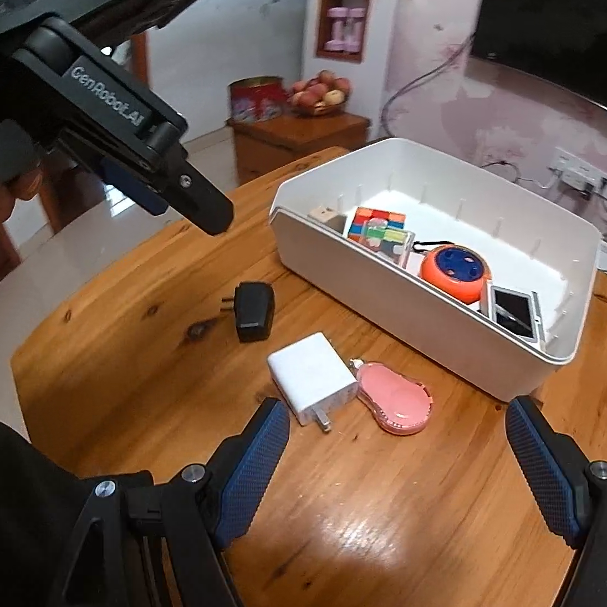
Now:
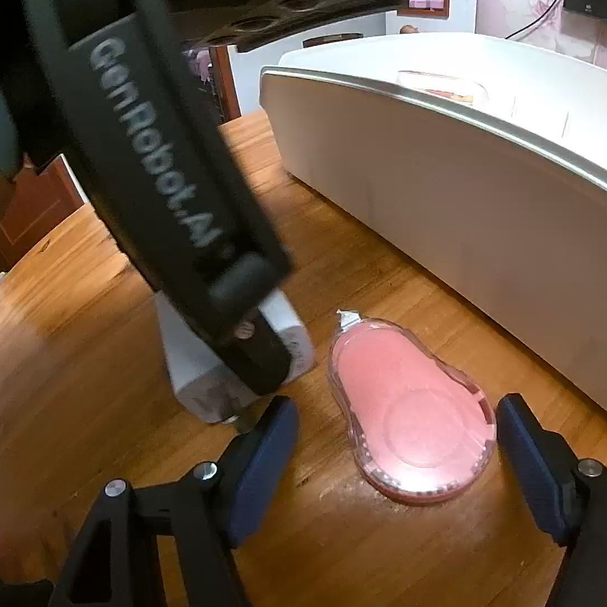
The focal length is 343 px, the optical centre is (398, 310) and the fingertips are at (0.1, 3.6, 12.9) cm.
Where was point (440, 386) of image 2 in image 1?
[406, 386]
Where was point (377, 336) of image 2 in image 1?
[374, 369]
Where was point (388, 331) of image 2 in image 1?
[378, 366]
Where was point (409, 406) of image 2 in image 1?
[396, 396]
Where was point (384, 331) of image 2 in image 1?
[376, 366]
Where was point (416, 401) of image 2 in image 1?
[398, 394]
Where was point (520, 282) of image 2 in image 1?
[435, 339]
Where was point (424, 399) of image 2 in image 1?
[401, 392]
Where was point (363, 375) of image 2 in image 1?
[374, 386]
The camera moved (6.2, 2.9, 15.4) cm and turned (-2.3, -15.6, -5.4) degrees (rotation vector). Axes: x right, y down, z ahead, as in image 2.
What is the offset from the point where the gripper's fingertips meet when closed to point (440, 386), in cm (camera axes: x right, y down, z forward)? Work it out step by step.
Same point in image 1: (406, 386)
Lens distortion: small
Corrected for the turn = (406, 386) rotated by (2.3, 15.6, 5.4) degrees = (495, 379)
Disparity in x = 495 - 440 = 55 px
Pixels from centre = 495 - 398 = 97 px
Depth = (focal length * move right - pixels from centre * move ahead) / disparity = (343 * 6.2 - 97 * 15.4) / 55 = (2126.6 - 1493.8) / 55 = 632.8 / 55 = 11.5 cm
Right of the camera = (x - centre x) * depth / focal length = (440 - 398) * 11.5 / 343 = 1.4 cm
Down from the camera = (y - centre y) * depth / focal length = (386 - 310) * 11.5 / 343 = 2.5 cm
Offset = (right, down, depth) - fingertips = (1.4, 2.5, 11.5) - (0.1, 3.6, 12.9) = (1.3, -1.1, -1.4) cm
Between the fingers? maybe
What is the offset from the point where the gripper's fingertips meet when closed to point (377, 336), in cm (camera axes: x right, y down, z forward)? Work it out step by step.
Same point in image 1: (374, 369)
Lens distortion: small
Corrected for the turn = (374, 369) rotated by (2.3, 15.6, 5.4) degrees = (463, 358)
Disparity in x = 463 - 377 = 86 px
Pixels from centre = 463 - 398 = 65 px
Depth = (focal length * move right - pixels from centre * move ahead) / disparity = (343 * 6.2 - 65 * 15.4) / 86 = (2126.6 - 1001) / 86 = 1125.6 / 86 = 13.1 cm
Right of the camera = (x - centre x) * depth / focal length = (377 - 398) * 13.1 / 343 = -0.8 cm
Down from the camera = (y - centre y) * depth / focal length = (336 - 310) * 13.1 / 343 = 1.0 cm
Offset = (right, down, depth) - fingertips = (-0.8, 1.0, 13.1) - (0.1, 3.6, 12.9) = (-0.9, -2.6, 0.2) cm
Between the fingers? no
